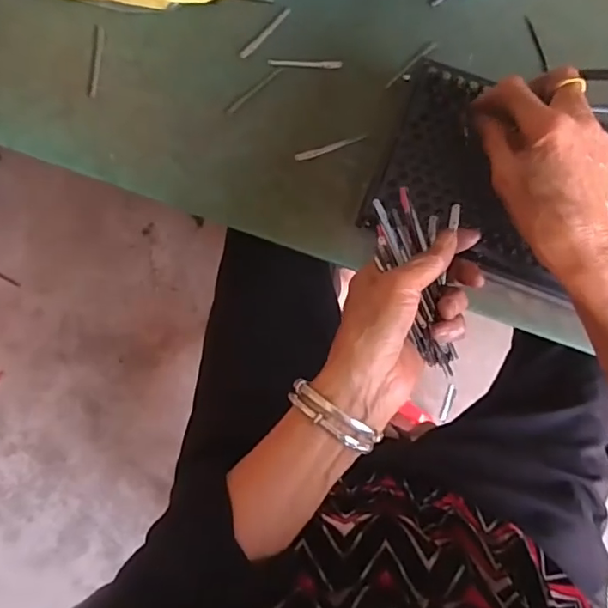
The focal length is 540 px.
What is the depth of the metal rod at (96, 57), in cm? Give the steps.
Edge pixels: (100, 26), (92, 99)
Physical span: about 6.6 cm
Span in pixels = sqrt((100 - 92)^2 + (99 - 26)^2) = 73 px
Distance from the camera = focal length * physical span / span in pixels = 540 * 6.6 / 73 = 48.8 cm
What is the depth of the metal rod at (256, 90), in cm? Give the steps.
Edge pixels: (226, 113), (280, 67)
Physical span: about 6.5 cm
Span in pixels = sqrt((280 - 226)^2 + (113 - 67)^2) = 71 px
Distance from the camera = focal length * physical span / span in pixels = 540 * 6.5 / 71 = 49.4 cm
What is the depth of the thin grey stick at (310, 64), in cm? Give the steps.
Edge pixels: (268, 64), (342, 65)
Physical span: about 7.0 cm
Span in pixels = sqrt((342 - 268)^2 + (65 - 64)^2) = 74 px
Distance from the camera = focal length * physical span / span in pixels = 540 * 7.0 / 74 = 51.1 cm
